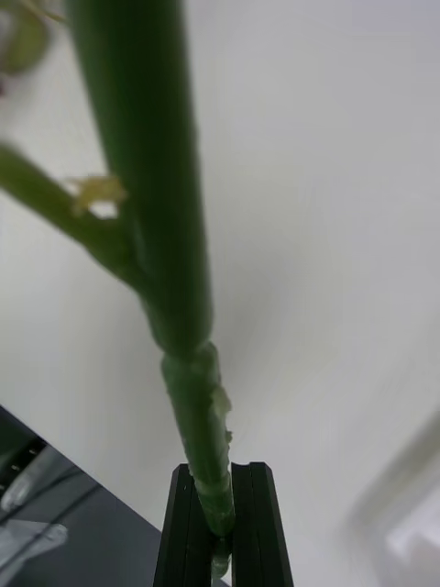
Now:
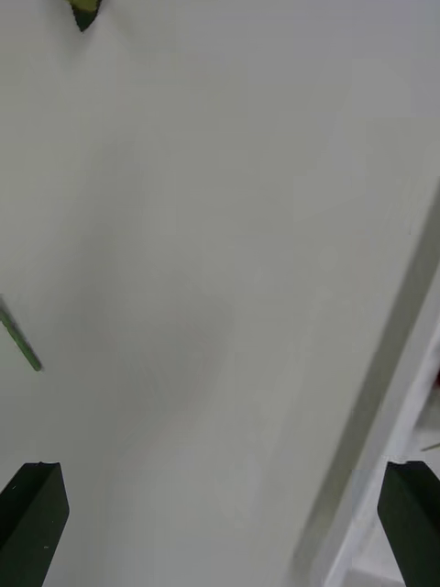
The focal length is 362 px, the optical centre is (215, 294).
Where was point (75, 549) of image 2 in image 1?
[146, 433]
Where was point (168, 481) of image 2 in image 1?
[247, 394]
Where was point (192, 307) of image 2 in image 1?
[317, 221]
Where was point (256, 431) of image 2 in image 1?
[351, 365]
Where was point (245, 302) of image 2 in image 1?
[377, 224]
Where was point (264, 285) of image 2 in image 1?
[404, 210]
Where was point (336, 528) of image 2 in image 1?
[410, 486]
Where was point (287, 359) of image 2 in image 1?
[408, 296]
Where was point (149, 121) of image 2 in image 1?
[322, 4]
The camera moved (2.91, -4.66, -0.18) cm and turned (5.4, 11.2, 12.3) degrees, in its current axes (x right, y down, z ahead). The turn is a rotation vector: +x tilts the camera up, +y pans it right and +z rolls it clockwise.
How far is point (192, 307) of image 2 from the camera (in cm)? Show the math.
Same point in image 1: (317, 221)
Lens distortion: small
With the camera's turn undone = (317, 221) rotated by (-5.4, -11.2, -12.3) degrees = (230, 246)
Shift in y = 246 − 307 = -61 px
Pixels from centre = 246 − 294 = -48 px
Depth = (focal length × move down − pixels from centre × move ahead) ÷ shift = (362 × (-4.66) − (-48) × (-0.18)) ÷ (-61) = (-1686.92 − 8.64) ÷ (-61) = -1695.56 ÷ (-61) = 27.8 cm
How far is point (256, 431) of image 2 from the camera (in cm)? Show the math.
Same point in image 1: (351, 365)
Lens distortion: small
With the camera's turn undone = (351, 365) rotated by (-5.4, -11.2, -12.3) degrees = (292, 374)
Shift in y = 374 − 431 = -57 px
Pixels from centre = 374 − 294 = 80 px
Depth = (focal length × move down − pixels from centre × move ahead) ÷ shift = (362 × (-4.66) − 80 × (-0.18)) ÷ (-57) = (-1686.92 − (-14.4)) ÷ (-57) = -1672.52 ÷ (-57) = 29.3 cm
